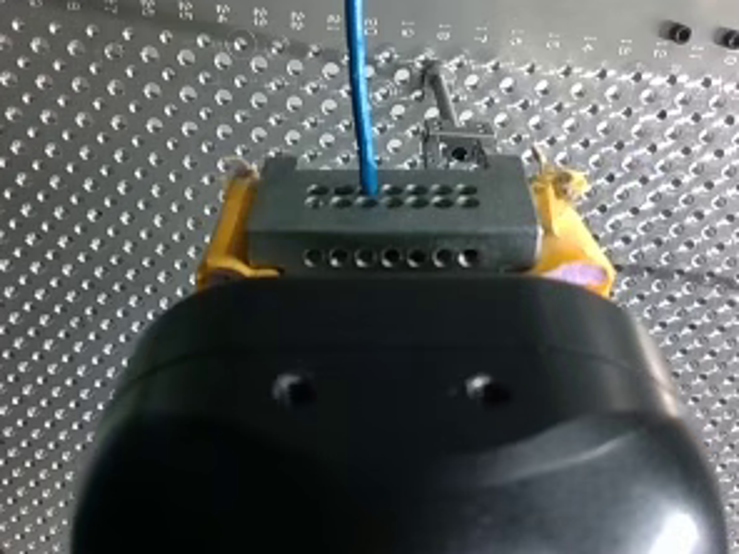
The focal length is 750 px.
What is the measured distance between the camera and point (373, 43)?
0.414m

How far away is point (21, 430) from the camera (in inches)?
21.73

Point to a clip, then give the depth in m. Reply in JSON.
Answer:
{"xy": [455, 138], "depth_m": 0.322}

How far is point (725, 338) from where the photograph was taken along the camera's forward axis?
51.1cm

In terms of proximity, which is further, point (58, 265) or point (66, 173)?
point (58, 265)

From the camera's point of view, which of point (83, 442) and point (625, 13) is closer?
point (625, 13)

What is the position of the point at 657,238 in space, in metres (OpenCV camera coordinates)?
(0.183, -0.024, 0.476)

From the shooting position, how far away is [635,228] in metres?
0.470

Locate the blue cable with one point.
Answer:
(358,81)

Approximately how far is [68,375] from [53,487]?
0.114 metres

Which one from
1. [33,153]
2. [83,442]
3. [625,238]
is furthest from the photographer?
[83,442]

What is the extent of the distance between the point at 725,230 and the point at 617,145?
93 mm

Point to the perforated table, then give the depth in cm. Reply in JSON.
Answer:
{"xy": [26, 230], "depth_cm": 47.1}

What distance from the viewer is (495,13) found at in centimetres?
40.6

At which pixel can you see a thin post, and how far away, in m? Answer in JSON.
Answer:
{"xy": [440, 98], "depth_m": 0.385}

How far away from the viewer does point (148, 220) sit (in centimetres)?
46.6

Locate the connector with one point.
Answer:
[338, 215]

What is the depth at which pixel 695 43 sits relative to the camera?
41.4 cm

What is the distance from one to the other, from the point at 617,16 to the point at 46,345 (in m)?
0.417

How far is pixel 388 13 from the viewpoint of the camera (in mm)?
406

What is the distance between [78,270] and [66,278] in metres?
0.011

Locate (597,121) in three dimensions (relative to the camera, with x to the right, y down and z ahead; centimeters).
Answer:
(13.2, -9.0, 43.6)
